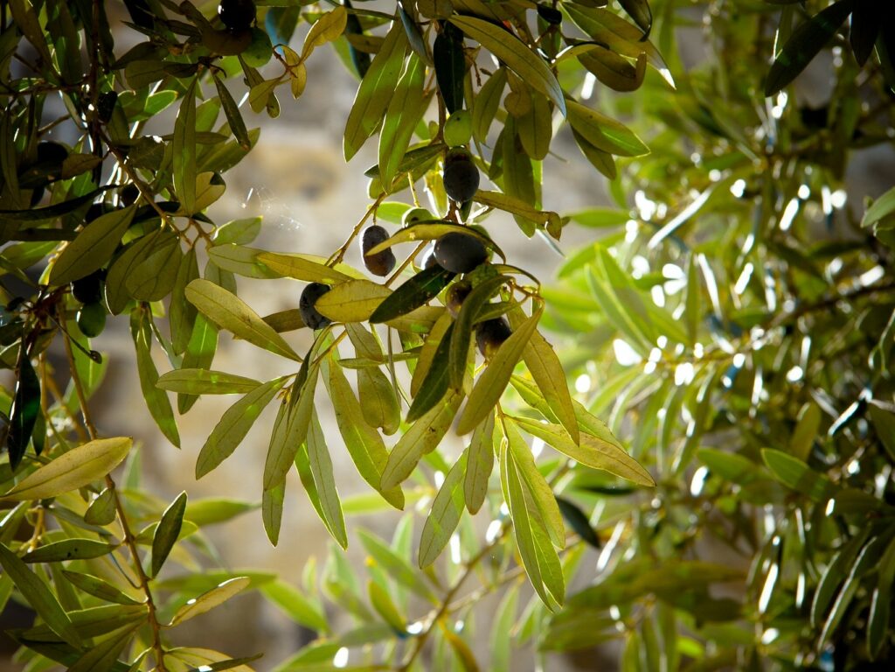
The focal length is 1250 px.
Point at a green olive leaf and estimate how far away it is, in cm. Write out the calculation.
Position in the image: (235, 318)
Edges: (187, 285), (300, 360)
Span in pixels = √((300 − 187)² + (360 − 285)²) = 136 px
Actual span ≈ 4.8 cm
Depth = focal length × actual span / span in pixels = 1250 × 4.8 / 136 = 44.1 cm
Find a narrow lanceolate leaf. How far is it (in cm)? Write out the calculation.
Position in the image: (530, 535)
Edges: (500, 447), (554, 606)
Span in pixels = √((554 − 500)² + (606 − 447)²) = 168 px
Actual span ≈ 6.1 cm
Depth = focal length × actual span / span in pixels = 1250 × 6.1 / 168 = 45.4 cm
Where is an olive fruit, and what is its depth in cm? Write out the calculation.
Position in the image: (459, 252)
Edges: (435, 249), (487, 255)
Span in pixels = √((487 − 435)² + (255 − 249)²) = 52 px
Actual span ≈ 1.7 cm
Depth = focal length × actual span / span in pixels = 1250 × 1.7 / 52 = 40.9 cm
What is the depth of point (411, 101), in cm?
45.1
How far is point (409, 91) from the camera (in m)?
0.45
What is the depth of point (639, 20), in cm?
46.7
